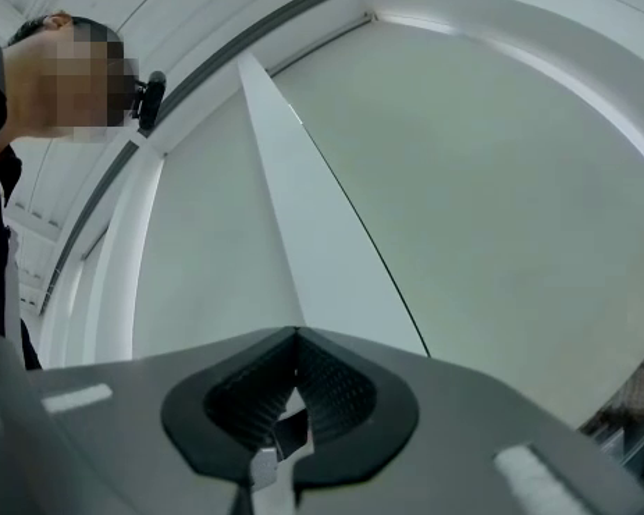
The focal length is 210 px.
Of the surface at column 156, row 206 and the surface at column 383, row 61, the more distant from the viewpoint is the surface at column 156, row 206.
From the viewpoint of this photo, the surface at column 323, row 247 is 23.1 cm away.
From the viewpoint of this photo, the surface at column 174, row 241 is 64.8 cm away.
The distance from the camera to the surface at column 303, row 178 is 27.5 cm.
Comparing the surface at column 182, row 178 with the surface at column 168, row 311, the nearer to the camera is the surface at column 168, row 311.
The surface at column 323, row 247 lies at a distance from the surface at column 174, row 241 of about 67.3 cm.
